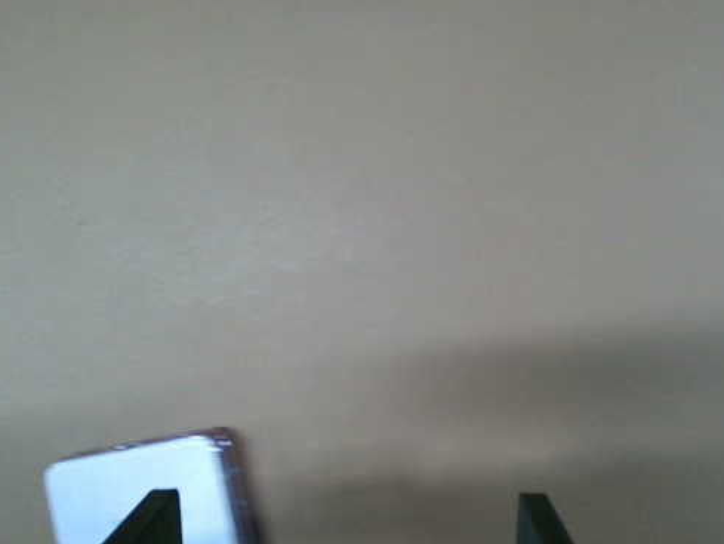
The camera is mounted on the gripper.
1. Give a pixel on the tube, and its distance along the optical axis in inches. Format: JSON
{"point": null, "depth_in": null}
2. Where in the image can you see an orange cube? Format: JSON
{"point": null}
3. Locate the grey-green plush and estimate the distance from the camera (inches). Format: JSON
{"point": null, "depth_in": null}
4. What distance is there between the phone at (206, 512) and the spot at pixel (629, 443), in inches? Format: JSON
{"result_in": 6.6}
